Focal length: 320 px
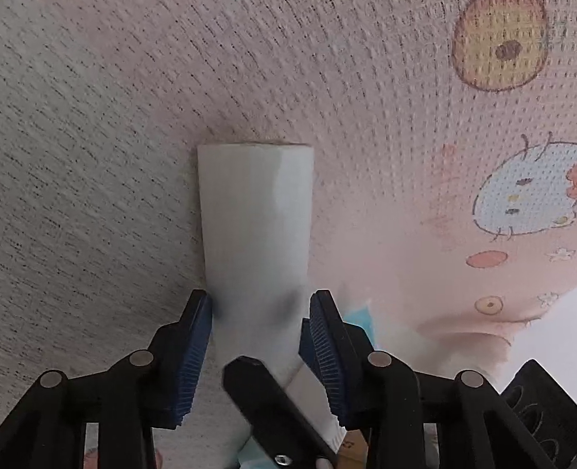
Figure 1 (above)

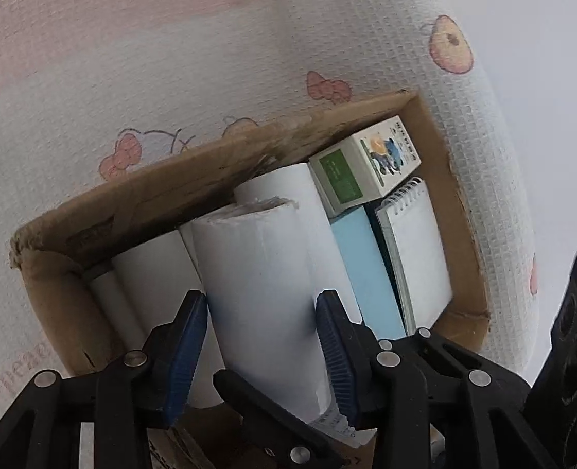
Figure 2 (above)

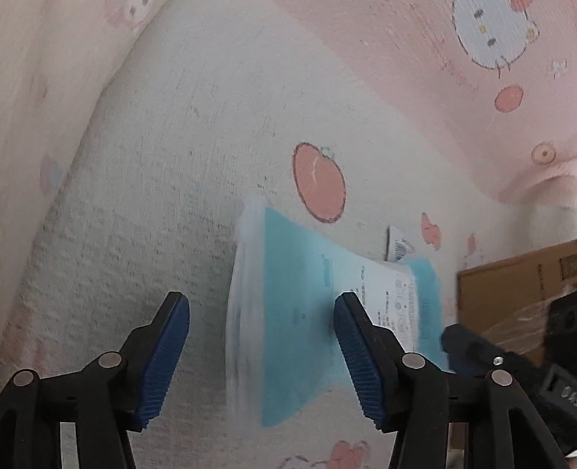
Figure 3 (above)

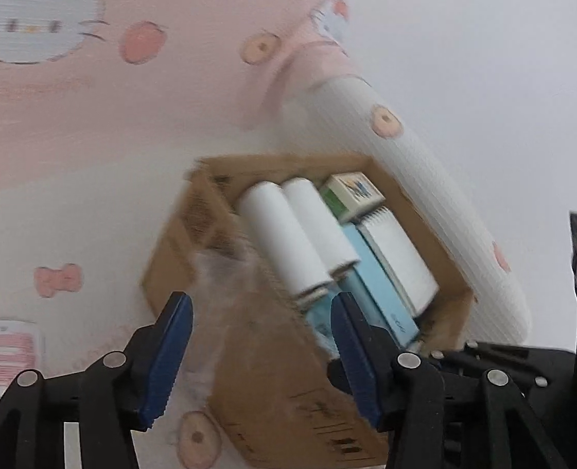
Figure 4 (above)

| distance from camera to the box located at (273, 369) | 205mm |
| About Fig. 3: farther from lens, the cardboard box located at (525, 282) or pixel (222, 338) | the cardboard box located at (525, 282) |
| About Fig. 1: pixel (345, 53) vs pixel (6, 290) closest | pixel (6, 290) |
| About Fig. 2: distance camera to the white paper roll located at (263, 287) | 111mm |
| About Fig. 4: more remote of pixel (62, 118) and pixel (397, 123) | pixel (397, 123) |
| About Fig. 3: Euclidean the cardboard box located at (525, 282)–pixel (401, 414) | 348mm |
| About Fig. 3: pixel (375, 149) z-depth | 290mm |
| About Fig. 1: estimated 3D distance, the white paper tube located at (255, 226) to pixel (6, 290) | 87mm |
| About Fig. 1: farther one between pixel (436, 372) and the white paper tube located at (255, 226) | pixel (436, 372) |
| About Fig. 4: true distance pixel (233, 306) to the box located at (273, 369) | 53mm |
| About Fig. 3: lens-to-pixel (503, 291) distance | 319mm |
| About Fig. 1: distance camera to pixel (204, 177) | 108mm |
